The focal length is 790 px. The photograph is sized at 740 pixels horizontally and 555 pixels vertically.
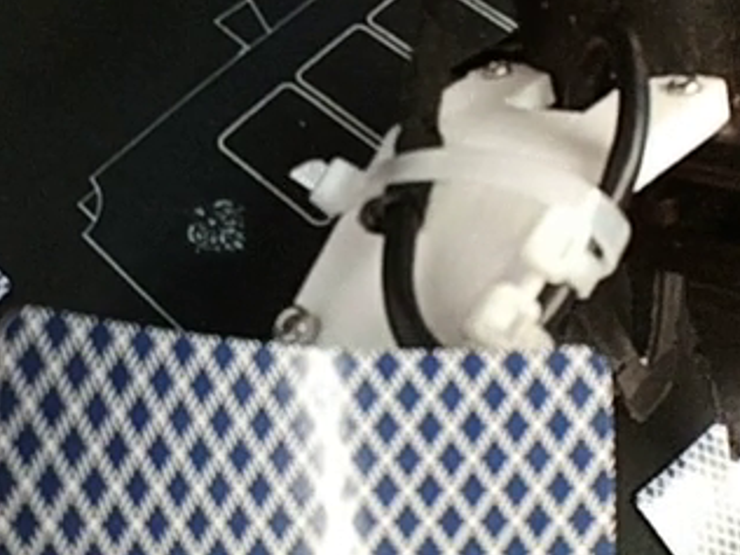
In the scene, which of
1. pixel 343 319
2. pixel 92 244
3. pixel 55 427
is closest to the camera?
pixel 55 427

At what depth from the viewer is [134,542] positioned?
0.061m

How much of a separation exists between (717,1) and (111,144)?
0.187m

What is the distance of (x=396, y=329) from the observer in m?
0.105

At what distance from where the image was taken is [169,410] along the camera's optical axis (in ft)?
0.214

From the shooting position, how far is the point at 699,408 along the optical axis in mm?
212

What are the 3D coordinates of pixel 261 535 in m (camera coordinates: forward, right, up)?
(0.066, -0.009, -0.022)

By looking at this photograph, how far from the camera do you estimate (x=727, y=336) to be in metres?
0.138

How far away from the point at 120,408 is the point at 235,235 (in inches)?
6.59

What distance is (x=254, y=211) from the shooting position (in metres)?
0.232

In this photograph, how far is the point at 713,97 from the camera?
0.379 feet

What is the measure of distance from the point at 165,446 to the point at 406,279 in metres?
0.049

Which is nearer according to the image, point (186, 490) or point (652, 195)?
point (186, 490)

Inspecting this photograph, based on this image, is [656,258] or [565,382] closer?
[565,382]

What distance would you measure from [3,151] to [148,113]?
0.165 ft

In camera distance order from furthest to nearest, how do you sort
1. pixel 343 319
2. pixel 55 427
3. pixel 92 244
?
pixel 92 244
pixel 343 319
pixel 55 427

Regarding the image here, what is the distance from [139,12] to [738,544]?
0.260 meters

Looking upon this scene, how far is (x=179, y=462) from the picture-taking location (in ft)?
0.212

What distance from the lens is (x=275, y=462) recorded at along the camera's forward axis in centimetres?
6.8

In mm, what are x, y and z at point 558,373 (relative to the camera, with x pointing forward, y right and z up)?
(75, 18, -9)

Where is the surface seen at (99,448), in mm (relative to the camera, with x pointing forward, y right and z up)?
(62, -22, -14)

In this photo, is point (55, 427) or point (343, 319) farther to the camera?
point (343, 319)
